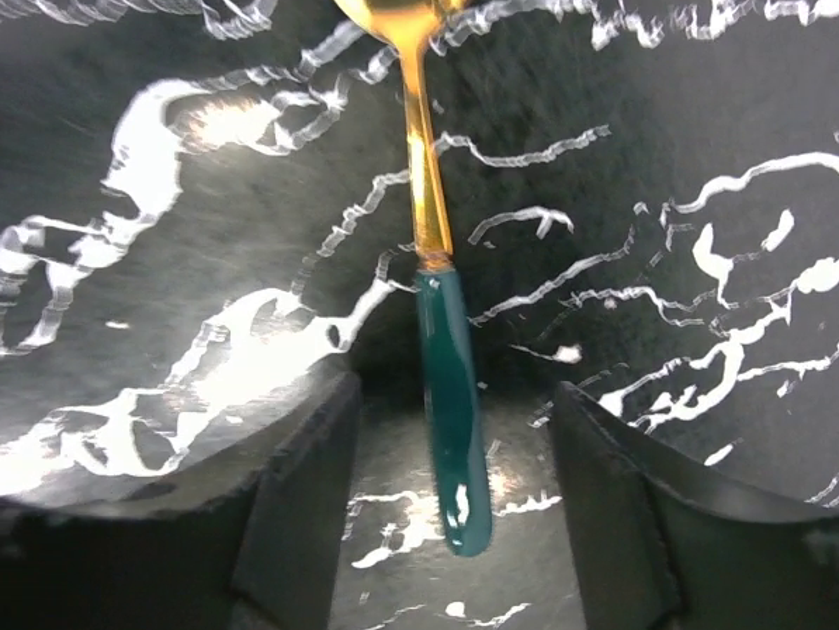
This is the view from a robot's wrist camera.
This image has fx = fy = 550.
In this image, how far are the gripper's fingertips from the teal handle seen at column 451, row 391 in cm?
0.3 cm from the fingertips.
Estimate the distance between the camera and the spoon seen at column 401, row 10. (in cm)
The spoon seen at column 401, row 10 sits about 12.8 cm away.
From the jaws, how far left or right is the spoon seen at column 401, row 10 in cm?
About 1.1 cm to the left, I think.
